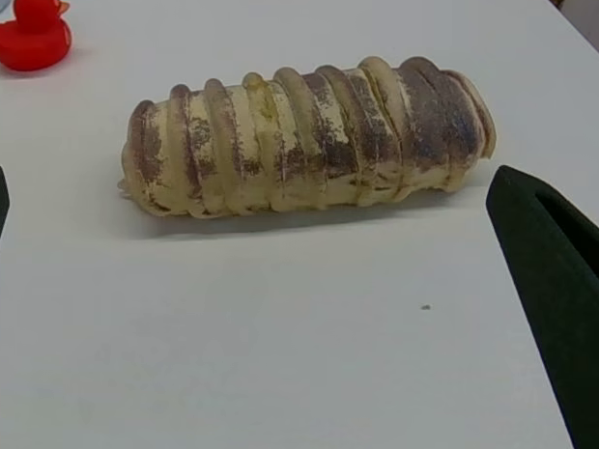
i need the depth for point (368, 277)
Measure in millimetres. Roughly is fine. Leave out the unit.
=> 314
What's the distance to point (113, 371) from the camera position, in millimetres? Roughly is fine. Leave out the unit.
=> 263
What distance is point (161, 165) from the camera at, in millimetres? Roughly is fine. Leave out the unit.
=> 305
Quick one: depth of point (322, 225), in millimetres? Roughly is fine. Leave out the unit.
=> 339
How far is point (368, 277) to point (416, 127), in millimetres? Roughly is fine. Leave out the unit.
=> 77
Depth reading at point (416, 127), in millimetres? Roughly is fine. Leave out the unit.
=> 322
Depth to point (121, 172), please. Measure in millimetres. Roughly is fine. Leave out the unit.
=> 349
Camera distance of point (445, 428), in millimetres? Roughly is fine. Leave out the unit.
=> 258
